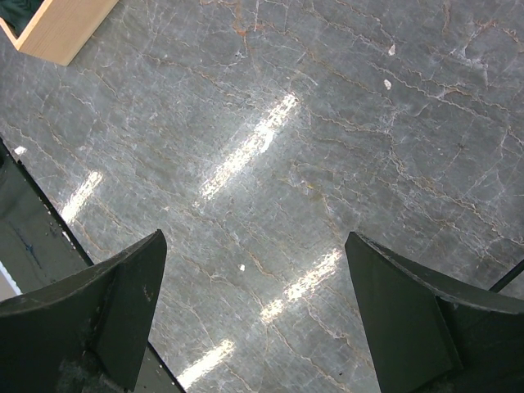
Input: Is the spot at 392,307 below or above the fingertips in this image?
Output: below
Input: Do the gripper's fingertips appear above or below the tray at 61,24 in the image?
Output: below
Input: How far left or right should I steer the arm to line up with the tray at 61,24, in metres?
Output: left 0.190 metres
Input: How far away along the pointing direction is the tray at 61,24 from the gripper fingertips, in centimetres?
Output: around 24.8 centimetres
